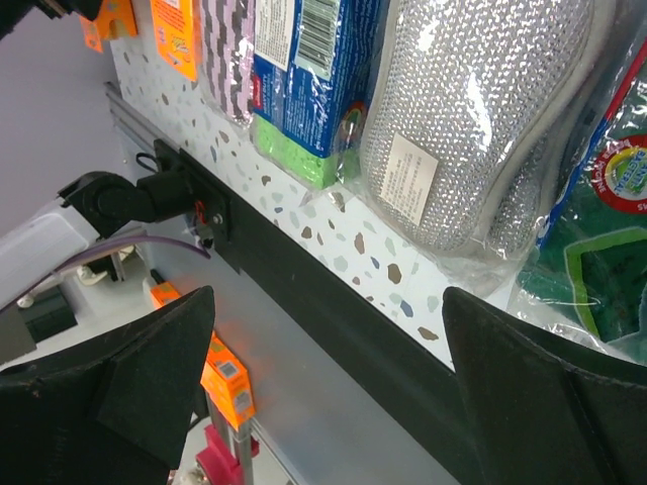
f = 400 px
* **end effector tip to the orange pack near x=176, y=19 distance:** 30.1 centimeters
